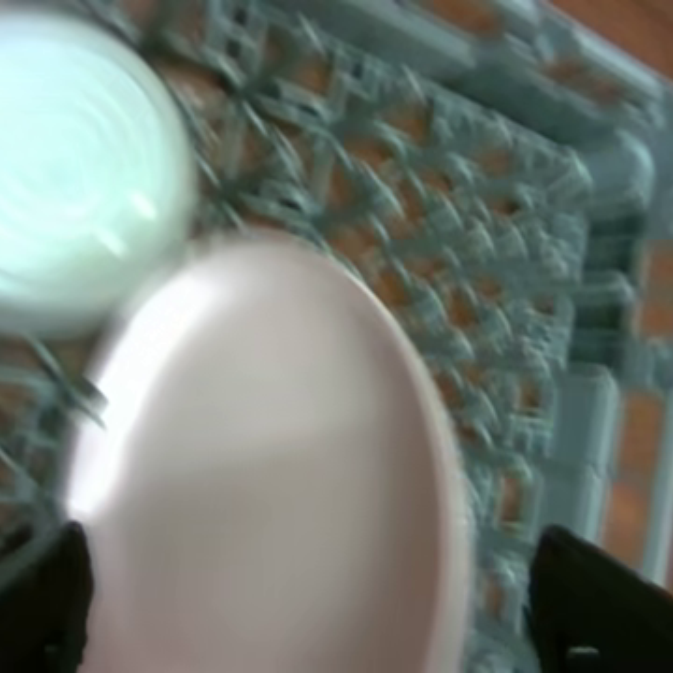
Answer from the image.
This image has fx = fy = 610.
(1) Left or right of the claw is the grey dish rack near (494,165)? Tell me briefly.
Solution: Measured against the claw, the grey dish rack near (494,165) lies right.
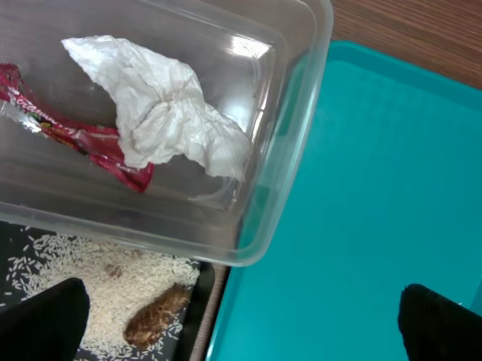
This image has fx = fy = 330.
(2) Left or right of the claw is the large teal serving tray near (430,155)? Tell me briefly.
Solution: Measured against the claw, the large teal serving tray near (430,155) lies right.
